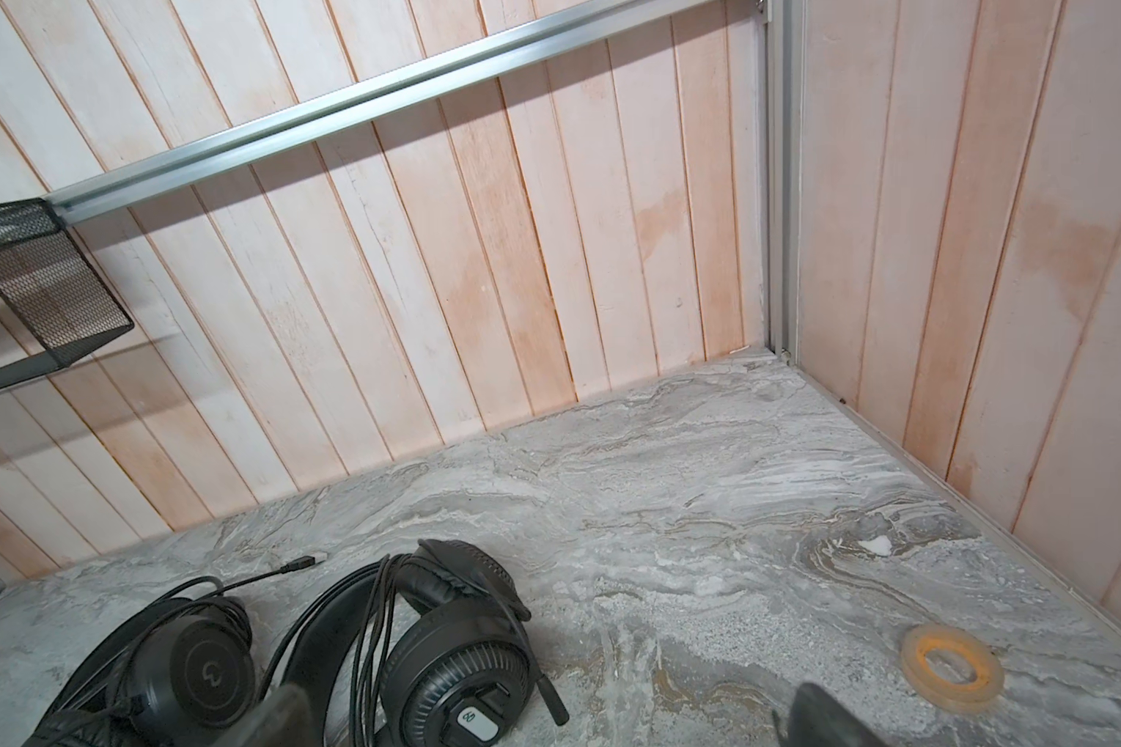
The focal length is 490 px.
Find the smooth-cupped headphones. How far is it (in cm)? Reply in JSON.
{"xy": [170, 682], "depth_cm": 35.4}
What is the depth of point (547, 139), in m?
0.549
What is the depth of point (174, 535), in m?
0.681
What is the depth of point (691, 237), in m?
0.613
